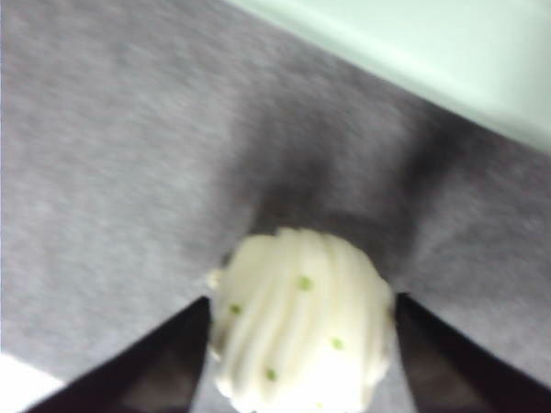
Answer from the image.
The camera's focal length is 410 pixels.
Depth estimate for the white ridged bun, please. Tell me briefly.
Maybe 3.8 inches.
